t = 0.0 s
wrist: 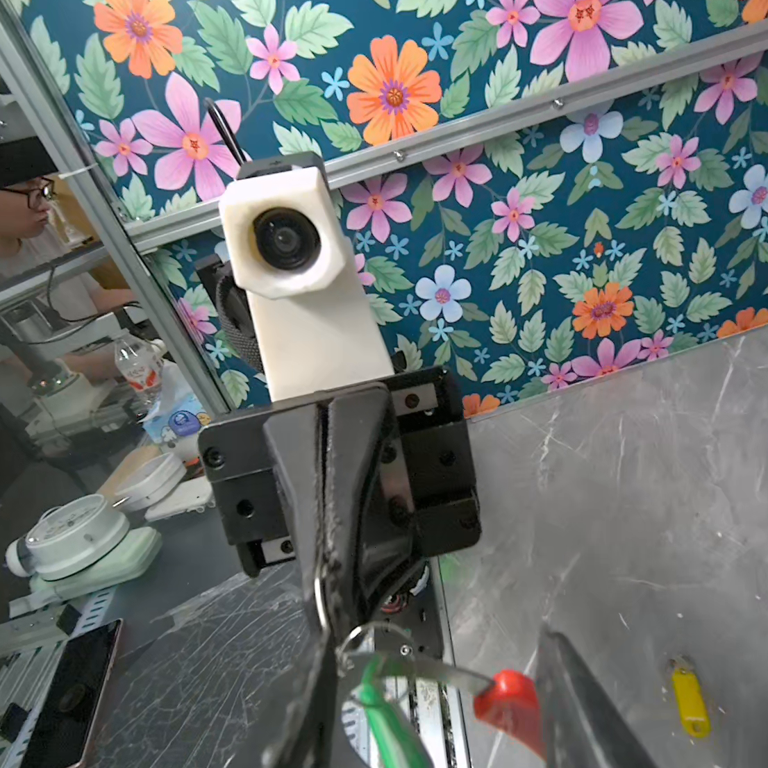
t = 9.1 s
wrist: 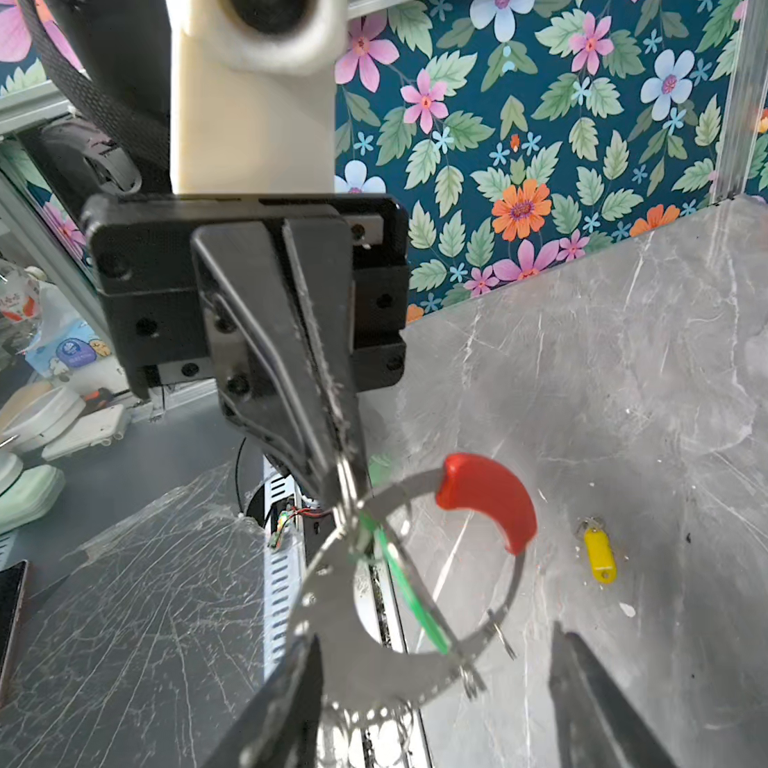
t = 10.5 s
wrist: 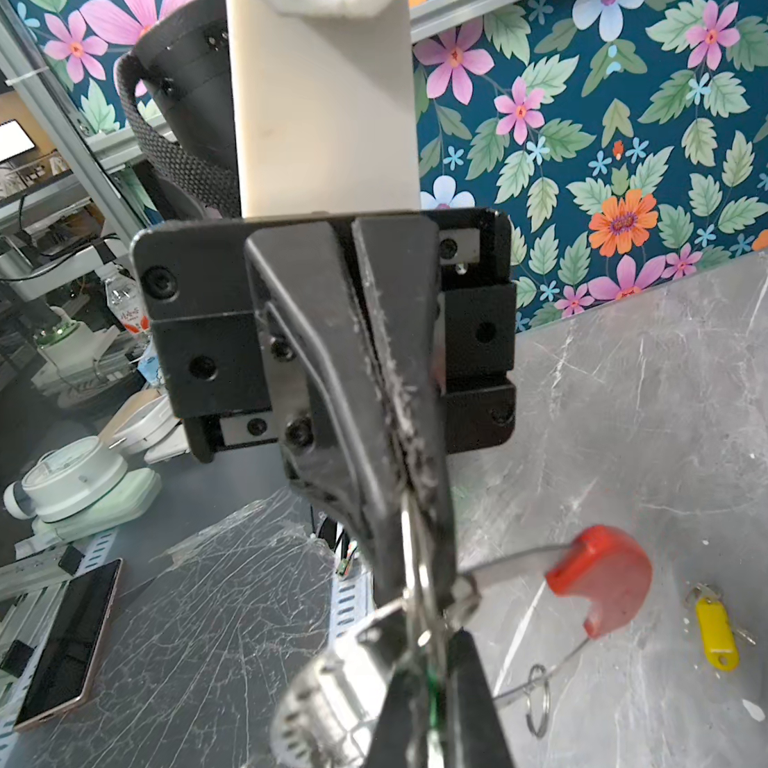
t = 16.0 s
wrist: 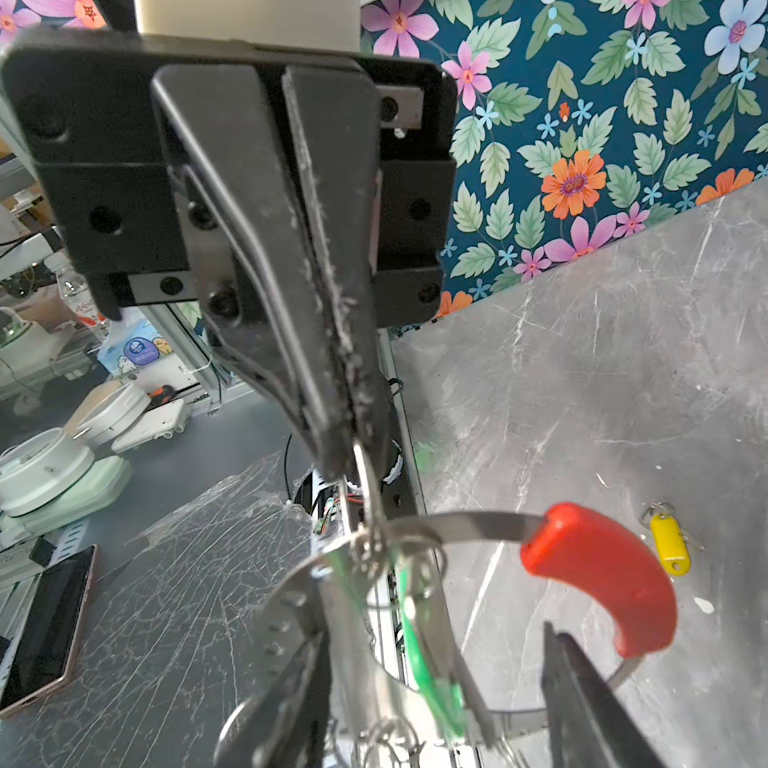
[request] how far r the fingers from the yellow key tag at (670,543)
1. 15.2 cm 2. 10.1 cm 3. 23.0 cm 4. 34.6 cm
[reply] 4
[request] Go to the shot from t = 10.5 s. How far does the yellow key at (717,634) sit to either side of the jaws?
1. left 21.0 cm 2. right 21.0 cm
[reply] 2
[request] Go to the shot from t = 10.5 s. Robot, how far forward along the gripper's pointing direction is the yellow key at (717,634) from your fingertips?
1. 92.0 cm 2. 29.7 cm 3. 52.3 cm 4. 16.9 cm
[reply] 4
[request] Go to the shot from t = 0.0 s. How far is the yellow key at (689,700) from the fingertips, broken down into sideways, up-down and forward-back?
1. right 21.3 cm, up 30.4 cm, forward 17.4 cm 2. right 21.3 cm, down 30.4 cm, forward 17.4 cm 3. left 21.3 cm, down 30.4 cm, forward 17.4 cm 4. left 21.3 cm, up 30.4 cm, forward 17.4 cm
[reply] 2
